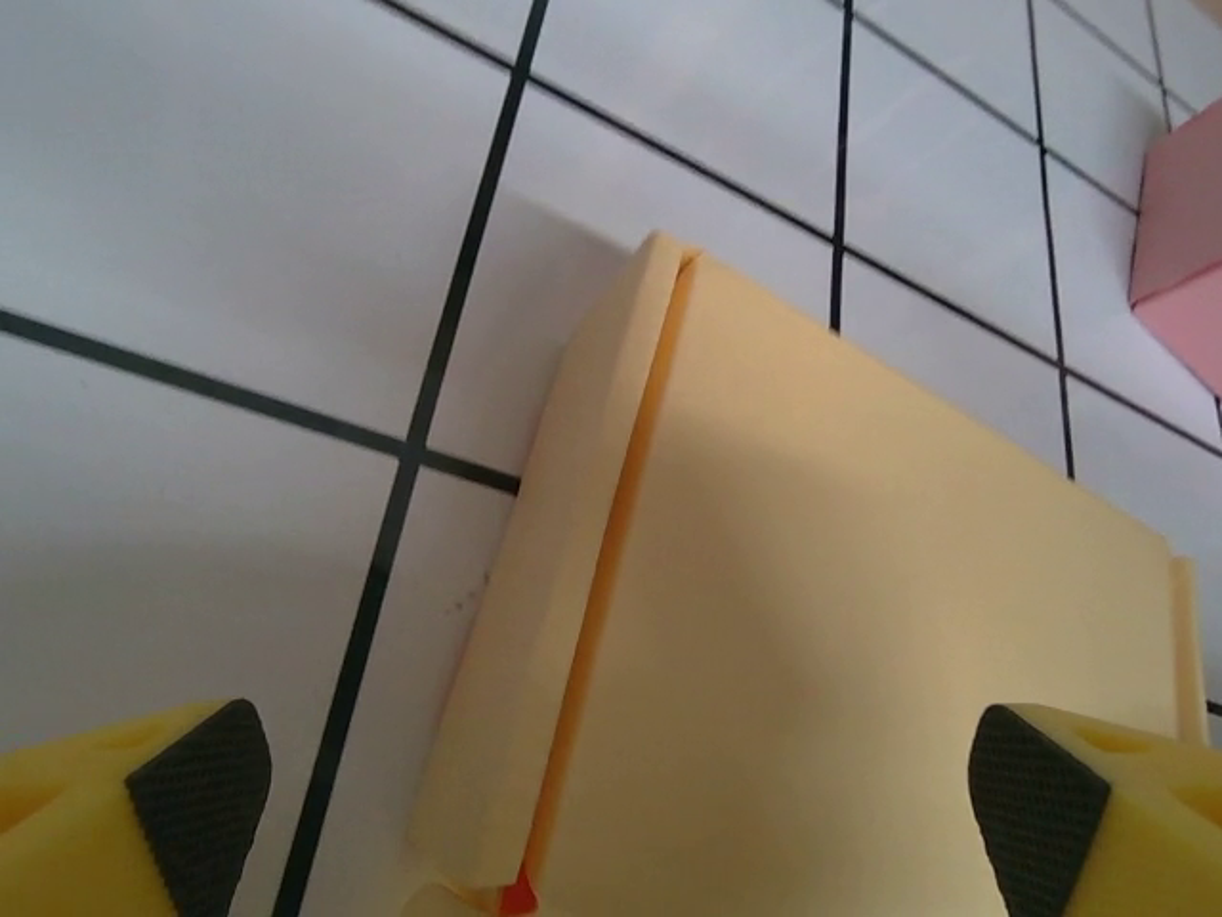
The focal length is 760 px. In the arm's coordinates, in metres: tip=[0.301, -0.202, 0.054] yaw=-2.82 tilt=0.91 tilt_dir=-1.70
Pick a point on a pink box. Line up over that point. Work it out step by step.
Pink box: pixel (1177, 256)
Where the gripper would land: (574, 736)
Error right in the image: about 0.253 m
Error up in the image: about 0.167 m
Image right, in the arm's axes = (cos(yaw), sin(yaw)) = (cos(-2.82), sin(-2.82)) = (-0.949, -0.316)
Image up, in the arm's axes = (-sin(yaw), cos(yaw)) = (0.316, -0.949)
Move = error right * image right + error up * image up = 0.253 * (-0.949, -0.316) + 0.167 * (0.316, -0.949) = (-0.187, -0.238) m
Goal = tip + move = (0.301, -0.202) + (-0.187, -0.238) = (0.114, -0.440) m
Length of the move = sqrt((-0.187)^2 + (-0.238)^2) = 0.303 m
Lined up before moving (within 0.02 m)? 0.303 >= 0.02, so no
